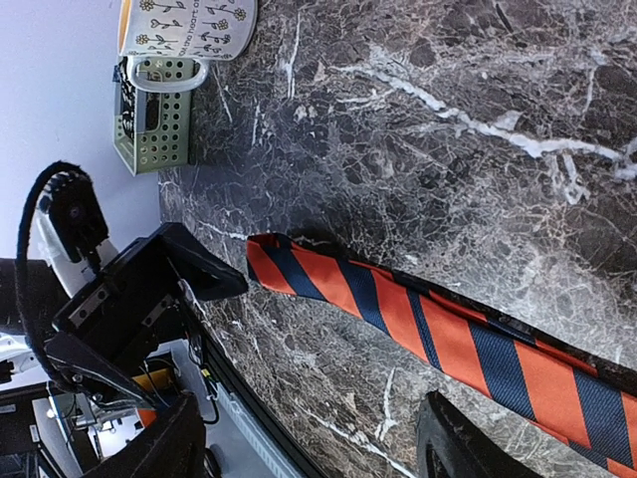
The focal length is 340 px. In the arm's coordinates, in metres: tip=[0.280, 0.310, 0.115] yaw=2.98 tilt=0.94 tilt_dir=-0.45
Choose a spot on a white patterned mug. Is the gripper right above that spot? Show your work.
White patterned mug: at (202, 30)
Going straight down, the gripper lands at: (466, 321)
Gap right in the picture ≈ -0.214 m
Gap up in the picture ≈ 0.197 m
Picture right, in the arm's axes = (cos(yaw), sin(yaw)) = (cos(2.98), sin(2.98)) = (-0.987, 0.161)
Picture up, in the arm's axes = (-sin(yaw), cos(yaw)) = (-0.161, -0.987)
Move = gap right · picture right + gap up · picture up = -0.214 · (-0.987, 0.161) + 0.197 · (-0.161, -0.987) = (0.180, -0.229) m
Target = tip + move = (0.280, 0.310) + (0.180, -0.229) = (0.460, 0.081) m
Length of the move = √(0.180² + (-0.229)²) = 0.291 m
Lined up (within 0.02 m)? 0.291 ≥ 0.02, so no
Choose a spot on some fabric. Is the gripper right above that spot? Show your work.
Fabric: at (540, 382)
Going straight down, the gripper lands at: (466, 321)
Gap right in the picture ≈ 0.044 m
Gap up in the picture ≈ -0.017 m
Picture right, in the arm's axes = (cos(yaw), sin(yaw)) = (cos(2.98), sin(2.98)) = (-0.987, 0.161)
Picture up, in the arm's axes = (-sin(yaw), cos(yaw)) = (-0.161, -0.987)
Move = gap right · picture right + gap up · picture up = 0.044 · (-0.987, 0.161) + (-0.017) · (-0.161, -0.987) = (-0.041, 0.024) m
Target = tip + move = (0.280, 0.310) + (-0.041, 0.024) = (0.239, 0.334) m
Length of the move = √((-0.041)² + 0.024²) = 0.048 m
Lined up (within 0.02 m)? 0.048 ≥ 0.02, so no
